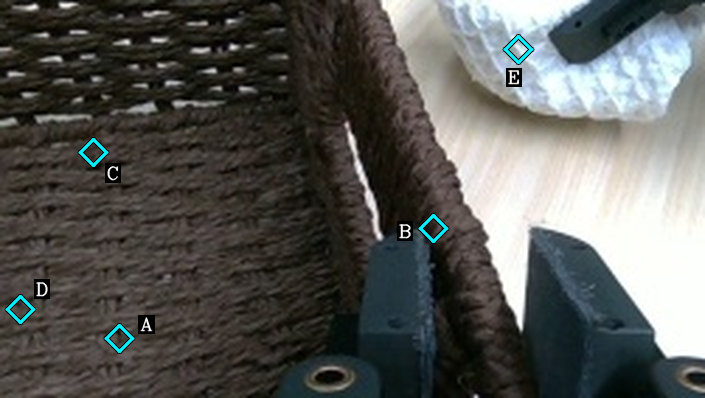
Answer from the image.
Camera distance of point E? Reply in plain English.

About 25.0 cm.

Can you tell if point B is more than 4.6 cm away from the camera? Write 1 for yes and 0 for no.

1

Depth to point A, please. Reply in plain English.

Close to 21.4 cm.

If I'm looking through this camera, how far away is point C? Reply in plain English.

I'd say 25.9 cm.

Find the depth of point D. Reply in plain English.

About 21.9 cm from the camera.

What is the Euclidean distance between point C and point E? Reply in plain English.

About 17.7 cm, straight-line.

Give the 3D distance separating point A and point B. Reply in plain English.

~15.0 cm

